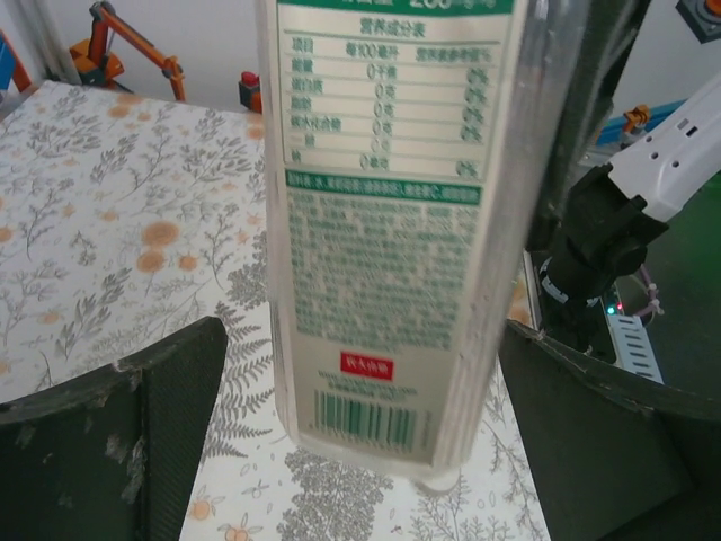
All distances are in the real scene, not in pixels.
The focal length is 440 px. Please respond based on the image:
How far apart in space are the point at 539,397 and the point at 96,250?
493 mm

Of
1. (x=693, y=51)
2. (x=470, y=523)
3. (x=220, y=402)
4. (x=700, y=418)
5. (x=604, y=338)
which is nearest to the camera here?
(x=700, y=418)

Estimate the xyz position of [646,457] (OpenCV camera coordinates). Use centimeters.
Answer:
(4.9, 3.1, 7.3)

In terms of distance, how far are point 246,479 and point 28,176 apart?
18.01 inches

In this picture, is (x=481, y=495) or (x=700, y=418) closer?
(x=700, y=418)

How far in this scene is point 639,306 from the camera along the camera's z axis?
51.7cm

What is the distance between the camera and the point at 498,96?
0.263 feet

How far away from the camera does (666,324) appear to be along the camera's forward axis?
0.507 m

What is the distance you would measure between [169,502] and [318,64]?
4.11 inches

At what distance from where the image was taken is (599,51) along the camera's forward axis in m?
0.090

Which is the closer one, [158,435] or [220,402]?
[158,435]

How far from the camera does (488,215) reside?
87 mm

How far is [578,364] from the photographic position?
99 millimetres

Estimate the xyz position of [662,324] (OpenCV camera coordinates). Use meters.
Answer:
(0.355, 0.061, 0.506)

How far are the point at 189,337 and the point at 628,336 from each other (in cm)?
50.9

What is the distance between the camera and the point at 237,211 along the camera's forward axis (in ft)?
1.756

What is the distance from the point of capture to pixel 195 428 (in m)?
0.119
